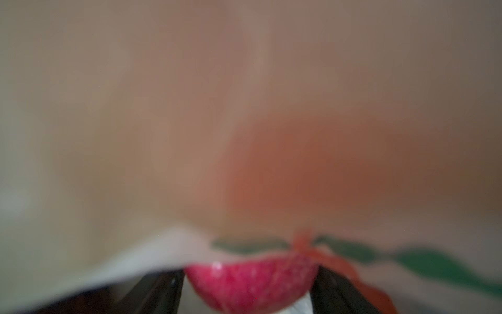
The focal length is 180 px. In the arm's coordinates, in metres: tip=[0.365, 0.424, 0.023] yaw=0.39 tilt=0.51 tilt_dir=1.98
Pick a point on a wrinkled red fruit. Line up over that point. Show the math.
Wrinkled red fruit: pixel (255, 287)
Spot straight below the gripper: (247, 254)
Gap right in the picture ≈ 0.003 m
Gap up in the picture ≈ 0.004 m
Picture right, in the arm's axes = (cos(yaw), sin(yaw)) = (cos(0.39), sin(0.39)) = (0.925, 0.380)
Picture up, in the arm's axes = (-sin(yaw), cos(yaw)) = (-0.380, 0.925)
Move = gap right × picture right + gap up × picture up = 0.003 × (0.925, 0.380) + 0.004 × (-0.380, 0.925) = (0.001, 0.005) m
New position = tip + move = (0.365, 0.424) + (0.001, 0.005) = (0.366, 0.429) m
Length of the move = √(0.001² + 0.005²) = 0.005 m
Lined up before the move (within 0.02 m)? 0.005 < 0.02, so yes
